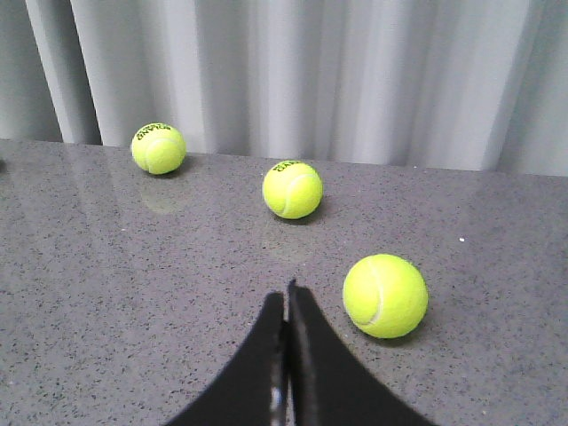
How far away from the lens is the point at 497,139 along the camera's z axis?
60.7 cm

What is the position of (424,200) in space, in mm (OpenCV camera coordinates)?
(179, -3, 548)

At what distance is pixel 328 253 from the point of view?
17.89 inches

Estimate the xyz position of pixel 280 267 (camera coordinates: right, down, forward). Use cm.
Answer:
(0.0, 6.5, 43.4)

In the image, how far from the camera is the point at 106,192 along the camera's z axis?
1.812 ft

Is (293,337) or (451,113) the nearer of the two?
(293,337)

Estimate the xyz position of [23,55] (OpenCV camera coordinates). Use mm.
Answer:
(-373, -213, 638)

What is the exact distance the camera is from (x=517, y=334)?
0.370 meters

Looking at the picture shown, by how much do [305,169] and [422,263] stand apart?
156mm

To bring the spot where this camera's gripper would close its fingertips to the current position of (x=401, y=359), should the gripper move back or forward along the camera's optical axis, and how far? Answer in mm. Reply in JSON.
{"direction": "forward", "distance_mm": 228}

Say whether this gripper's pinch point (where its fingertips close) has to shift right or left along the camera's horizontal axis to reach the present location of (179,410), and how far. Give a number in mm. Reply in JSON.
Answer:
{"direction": "left", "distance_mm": 74}

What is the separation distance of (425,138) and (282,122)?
21.2 centimetres

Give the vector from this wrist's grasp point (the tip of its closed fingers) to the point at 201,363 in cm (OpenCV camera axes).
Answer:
(-6.4, 9.2, 22.3)

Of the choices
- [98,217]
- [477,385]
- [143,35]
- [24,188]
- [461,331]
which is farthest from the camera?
[143,35]

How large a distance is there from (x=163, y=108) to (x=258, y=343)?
0.615 meters

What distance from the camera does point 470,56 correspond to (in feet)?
1.854

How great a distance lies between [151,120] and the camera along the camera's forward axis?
2.197 ft

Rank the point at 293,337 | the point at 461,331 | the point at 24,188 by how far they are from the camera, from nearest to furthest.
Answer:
1. the point at 293,337
2. the point at 461,331
3. the point at 24,188

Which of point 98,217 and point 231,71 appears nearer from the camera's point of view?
point 98,217

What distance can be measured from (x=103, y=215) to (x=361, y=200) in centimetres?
30.9

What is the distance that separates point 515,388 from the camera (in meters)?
0.326

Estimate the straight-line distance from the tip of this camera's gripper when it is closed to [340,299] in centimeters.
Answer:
29.2

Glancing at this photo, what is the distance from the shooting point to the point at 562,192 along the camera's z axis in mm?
573

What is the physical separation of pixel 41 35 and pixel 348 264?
0.503 m

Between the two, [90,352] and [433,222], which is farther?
[433,222]

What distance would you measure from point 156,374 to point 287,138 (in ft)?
1.287

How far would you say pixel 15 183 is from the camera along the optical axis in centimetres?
56.6
